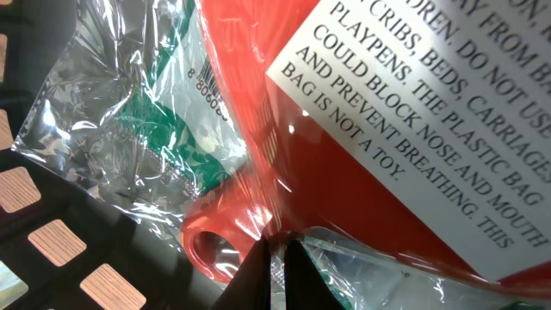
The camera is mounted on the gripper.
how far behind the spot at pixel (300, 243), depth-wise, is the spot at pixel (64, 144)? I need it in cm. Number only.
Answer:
3.4
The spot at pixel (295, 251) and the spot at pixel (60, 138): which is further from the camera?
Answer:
spot at pixel (60, 138)
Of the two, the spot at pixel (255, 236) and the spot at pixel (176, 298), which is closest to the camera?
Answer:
spot at pixel (255, 236)
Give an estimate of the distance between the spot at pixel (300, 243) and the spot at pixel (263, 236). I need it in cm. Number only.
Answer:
1.4
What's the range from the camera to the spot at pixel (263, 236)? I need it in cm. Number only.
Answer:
9.6
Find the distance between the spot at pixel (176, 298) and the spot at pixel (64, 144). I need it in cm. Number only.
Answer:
8.5
